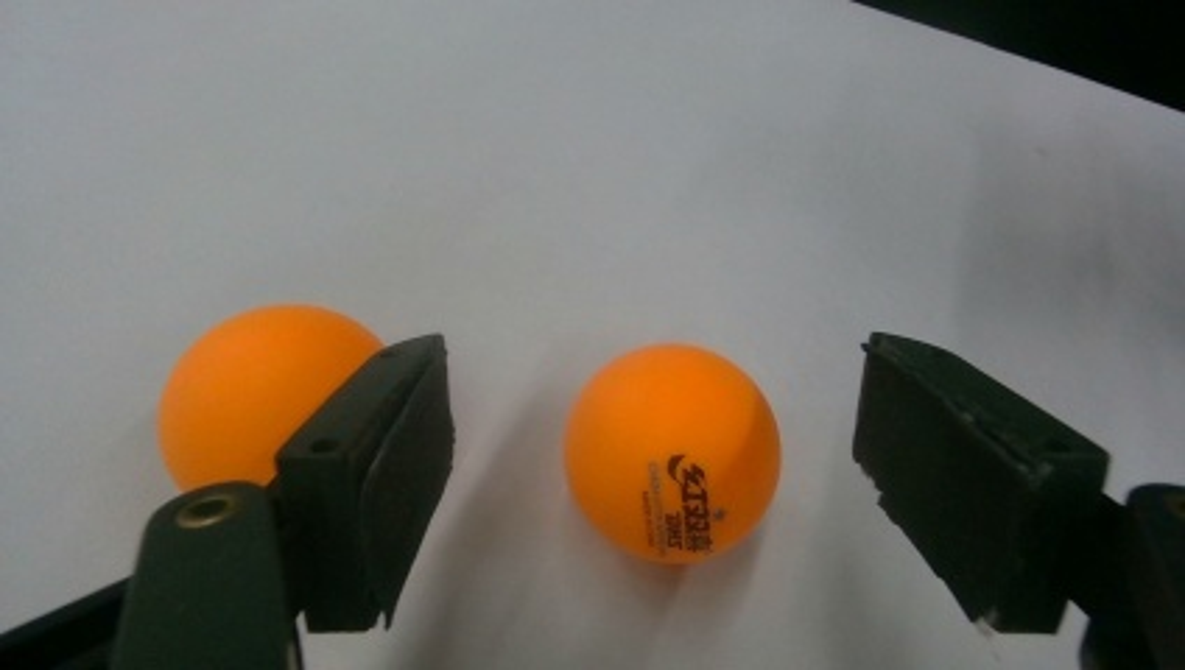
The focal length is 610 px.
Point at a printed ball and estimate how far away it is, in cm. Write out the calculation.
Pixel: (672, 450)
Edges: (673, 344), (673, 565)
Size in pixels = 565 - 344 = 221 px
Physical size ≈ 3.8 cm
Depth = focal length · physical size / size in pixels = 610 · 3.8 / 221 = 10.5 cm
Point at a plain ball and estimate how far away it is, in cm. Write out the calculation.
Pixel: (255, 392)
Edges: (173, 480), (316, 308)
Size in pixels = √((316 - 173)² + (480 - 308)²) = 224 px
Physical size ≈ 3.5 cm
Depth = focal length · physical size / size in pixels = 610 · 3.5 / 224 = 9.5 cm
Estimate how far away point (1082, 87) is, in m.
0.289
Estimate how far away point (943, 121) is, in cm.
25.1
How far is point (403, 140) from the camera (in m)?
0.194
